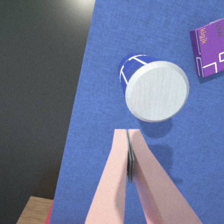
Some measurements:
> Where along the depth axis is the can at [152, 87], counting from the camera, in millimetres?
118 mm
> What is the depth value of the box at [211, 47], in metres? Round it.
0.21 m
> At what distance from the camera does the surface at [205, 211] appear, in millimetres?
394 mm
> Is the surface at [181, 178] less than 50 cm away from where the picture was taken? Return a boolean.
True
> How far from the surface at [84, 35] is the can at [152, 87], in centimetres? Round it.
100 cm
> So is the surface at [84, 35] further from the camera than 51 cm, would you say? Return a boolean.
True
